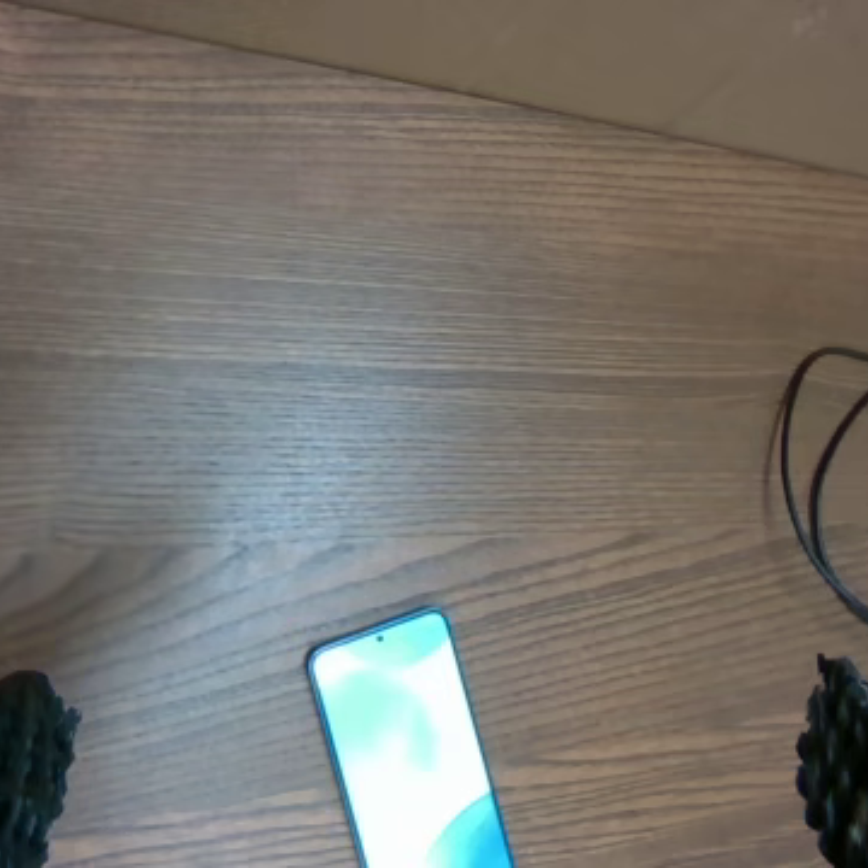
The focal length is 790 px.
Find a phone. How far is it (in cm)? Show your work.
Pixel: (384, 673)
Endpoints: (336, 774), (475, 736)
Size in pixels = √((475 − 336)² + (774 − 736)²) = 144 px
Real size ≈ 7.3 cm
Depth = focal length × real size / size in pixels = 790 × 7.3 / 144 = 40.0 cm
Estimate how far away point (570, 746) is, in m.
0.438
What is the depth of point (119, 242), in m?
0.372
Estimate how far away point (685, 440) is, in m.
0.492
